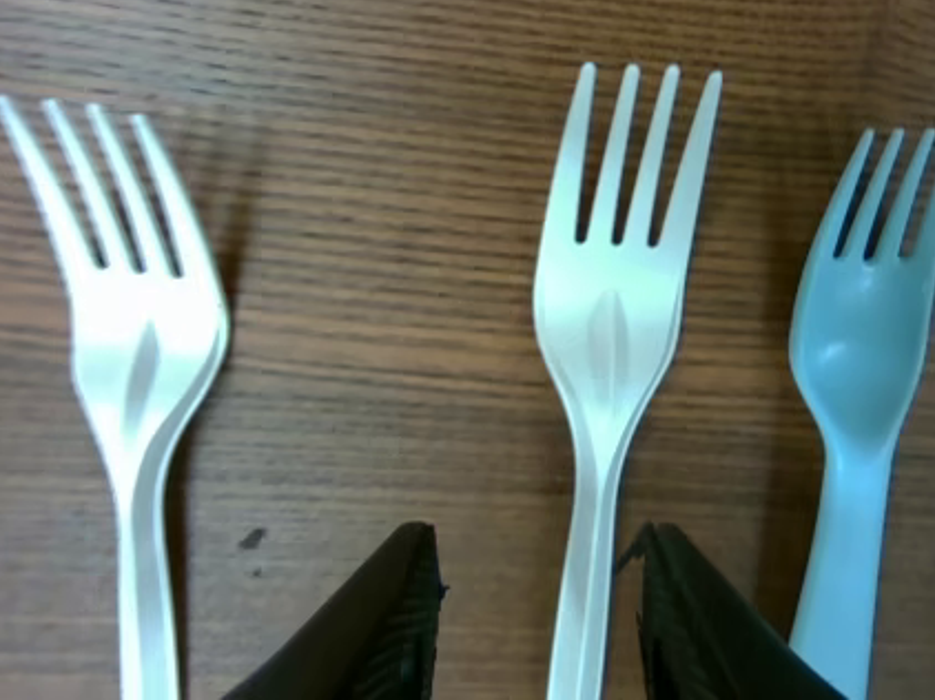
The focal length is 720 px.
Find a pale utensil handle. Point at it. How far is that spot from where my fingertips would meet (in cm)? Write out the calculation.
Where the fingertips would meet: at (539, 558), depth ≈ 9.5 cm
Pale utensil handle: at (834, 630), depth ≈ 14.0 cm
Ahead = object depth - fingertip depth = 14.0 - 9.5 = 4.5 cm
Right of the fingertips ≈ 5.7 cm
Down from the fingertips ≈ 3.0 cm
Straight-line distance = √(ahead² + right² + down²) = √(4.5² + 5.7² + 3.0²) = 7.9 cm
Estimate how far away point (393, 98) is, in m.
0.12
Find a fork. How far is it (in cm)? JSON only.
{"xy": [142, 300], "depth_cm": 12.4}
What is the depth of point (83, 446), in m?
0.13
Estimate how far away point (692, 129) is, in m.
0.12
